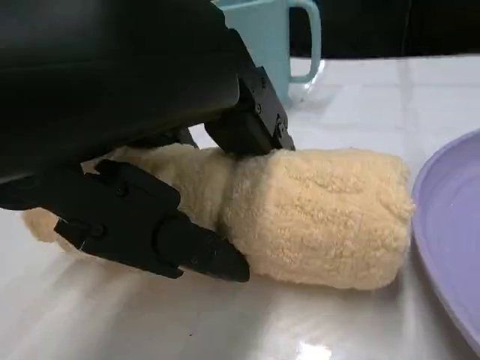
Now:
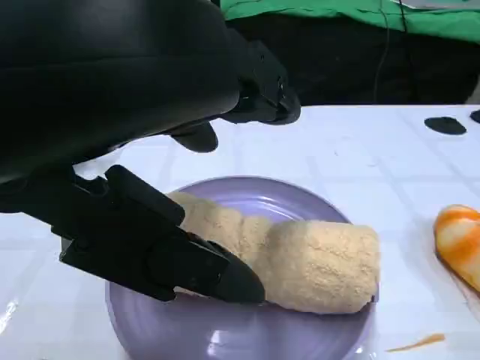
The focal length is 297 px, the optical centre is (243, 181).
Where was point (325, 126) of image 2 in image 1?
out of view
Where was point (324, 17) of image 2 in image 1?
out of view
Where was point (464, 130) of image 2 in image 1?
out of view
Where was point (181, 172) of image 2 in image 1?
[438, 120]
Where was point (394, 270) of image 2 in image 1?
out of view
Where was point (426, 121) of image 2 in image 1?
out of view
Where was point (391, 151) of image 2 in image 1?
out of view
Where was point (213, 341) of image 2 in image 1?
out of view
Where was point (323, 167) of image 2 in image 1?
out of view
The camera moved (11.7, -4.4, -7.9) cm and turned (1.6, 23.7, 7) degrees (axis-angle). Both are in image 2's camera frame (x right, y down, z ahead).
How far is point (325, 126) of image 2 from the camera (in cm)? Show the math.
In image 1: out of view, so can't triangulate
Estimated depth: about 45.2 cm
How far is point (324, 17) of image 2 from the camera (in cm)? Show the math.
In image 1: out of view, so can't triangulate
Estimated depth: about 69.8 cm
